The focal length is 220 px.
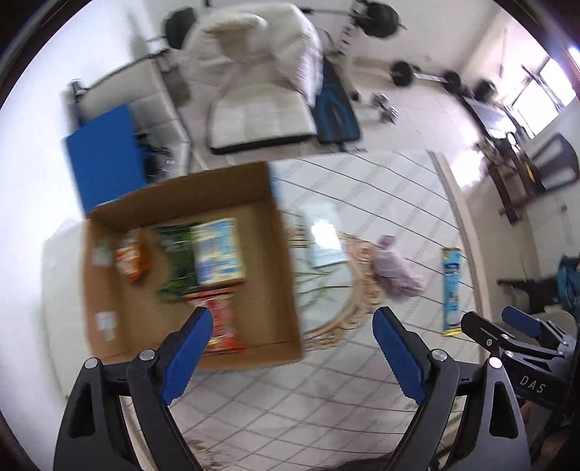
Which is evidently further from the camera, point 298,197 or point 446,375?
point 298,197

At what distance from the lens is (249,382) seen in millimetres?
316

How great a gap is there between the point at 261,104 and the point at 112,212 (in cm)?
80.4

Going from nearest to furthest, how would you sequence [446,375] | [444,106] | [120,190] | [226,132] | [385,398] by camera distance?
[446,375] < [385,398] < [120,190] < [226,132] < [444,106]

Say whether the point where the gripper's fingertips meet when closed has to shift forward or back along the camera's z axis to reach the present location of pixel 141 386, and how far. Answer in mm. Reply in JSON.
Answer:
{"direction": "back", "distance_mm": 78}

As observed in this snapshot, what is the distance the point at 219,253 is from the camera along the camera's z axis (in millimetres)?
308

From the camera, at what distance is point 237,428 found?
290mm

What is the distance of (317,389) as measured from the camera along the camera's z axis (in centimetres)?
31.6

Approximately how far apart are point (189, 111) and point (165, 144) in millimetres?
865

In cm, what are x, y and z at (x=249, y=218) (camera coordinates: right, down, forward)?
(-7.2, -4.6, 37.0)

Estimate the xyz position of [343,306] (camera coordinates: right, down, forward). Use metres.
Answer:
(0.087, 0.101, 0.350)

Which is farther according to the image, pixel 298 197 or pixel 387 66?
pixel 387 66

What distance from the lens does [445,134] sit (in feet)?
4.524

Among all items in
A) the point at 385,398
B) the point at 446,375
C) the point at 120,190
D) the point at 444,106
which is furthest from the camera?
the point at 444,106

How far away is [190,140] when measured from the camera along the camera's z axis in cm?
79.5

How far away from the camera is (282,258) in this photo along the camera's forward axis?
34.1 cm

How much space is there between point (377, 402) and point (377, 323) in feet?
1.123

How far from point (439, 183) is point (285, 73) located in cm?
80.9

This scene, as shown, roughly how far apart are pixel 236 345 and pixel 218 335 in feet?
0.099

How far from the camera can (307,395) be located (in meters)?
0.313

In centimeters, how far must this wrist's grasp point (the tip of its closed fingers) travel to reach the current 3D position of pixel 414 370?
8.1

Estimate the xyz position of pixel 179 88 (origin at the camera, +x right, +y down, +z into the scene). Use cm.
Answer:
(-91.5, -128.9, 130.6)

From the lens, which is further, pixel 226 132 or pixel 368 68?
pixel 368 68

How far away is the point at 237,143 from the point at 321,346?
0.765m

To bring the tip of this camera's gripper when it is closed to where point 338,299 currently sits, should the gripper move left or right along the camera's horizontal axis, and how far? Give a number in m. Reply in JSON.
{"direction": "right", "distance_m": 0.079}

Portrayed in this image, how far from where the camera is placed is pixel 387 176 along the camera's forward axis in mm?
409

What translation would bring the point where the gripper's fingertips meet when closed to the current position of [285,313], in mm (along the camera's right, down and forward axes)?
(-10, 72, 206)
